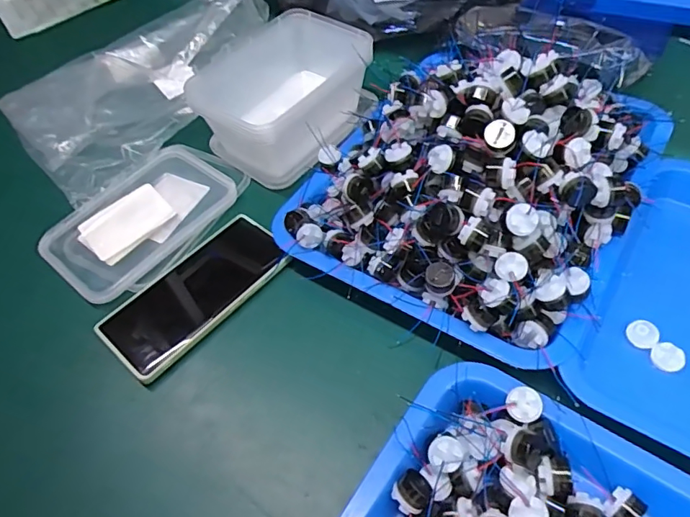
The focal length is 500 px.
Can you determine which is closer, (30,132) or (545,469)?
(545,469)

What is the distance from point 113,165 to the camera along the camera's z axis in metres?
0.51

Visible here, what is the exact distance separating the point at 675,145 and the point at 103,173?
0.76 metres

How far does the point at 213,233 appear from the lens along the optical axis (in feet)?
1.52

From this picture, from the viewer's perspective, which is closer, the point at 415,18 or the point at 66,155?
the point at 66,155

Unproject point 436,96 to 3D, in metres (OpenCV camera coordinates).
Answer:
(0.071, -0.126, 0.390)

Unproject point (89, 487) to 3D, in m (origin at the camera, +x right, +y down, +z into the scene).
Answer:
(-0.171, 0.154, 0.339)

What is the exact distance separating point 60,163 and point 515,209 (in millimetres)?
436

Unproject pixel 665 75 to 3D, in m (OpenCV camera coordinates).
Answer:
(0.425, -0.243, 0.668)

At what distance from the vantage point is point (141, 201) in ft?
1.58

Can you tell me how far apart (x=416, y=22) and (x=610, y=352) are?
0.48m

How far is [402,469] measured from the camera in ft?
1.03

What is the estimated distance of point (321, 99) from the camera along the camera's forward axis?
0.46 m

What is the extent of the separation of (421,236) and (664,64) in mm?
521

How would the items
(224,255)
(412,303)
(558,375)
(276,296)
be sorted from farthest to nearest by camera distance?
1. (224,255)
2. (276,296)
3. (412,303)
4. (558,375)

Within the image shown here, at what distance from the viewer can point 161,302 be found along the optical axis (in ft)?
1.42

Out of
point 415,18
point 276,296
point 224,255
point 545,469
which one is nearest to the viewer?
point 545,469

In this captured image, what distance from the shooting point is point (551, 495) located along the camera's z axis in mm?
299

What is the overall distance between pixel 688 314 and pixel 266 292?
33.3 cm

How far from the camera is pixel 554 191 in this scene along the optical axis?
0.35 metres

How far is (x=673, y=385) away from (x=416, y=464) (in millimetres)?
192

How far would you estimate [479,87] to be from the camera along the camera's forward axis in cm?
38.2

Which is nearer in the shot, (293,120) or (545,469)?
(545,469)
